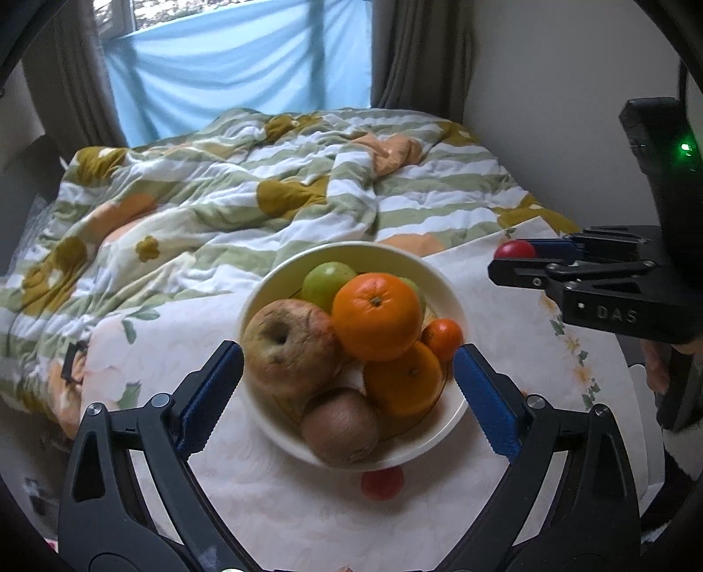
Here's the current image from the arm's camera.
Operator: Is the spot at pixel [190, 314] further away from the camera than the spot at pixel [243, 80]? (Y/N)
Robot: N
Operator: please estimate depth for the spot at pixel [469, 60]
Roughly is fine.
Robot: Around 86 cm
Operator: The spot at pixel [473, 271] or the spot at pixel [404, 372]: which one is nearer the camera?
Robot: The spot at pixel [404, 372]
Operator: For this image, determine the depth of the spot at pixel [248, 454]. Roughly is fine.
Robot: Around 17 cm
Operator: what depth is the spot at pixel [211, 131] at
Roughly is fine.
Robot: Around 86 cm
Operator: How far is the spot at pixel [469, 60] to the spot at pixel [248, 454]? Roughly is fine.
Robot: Around 143 cm
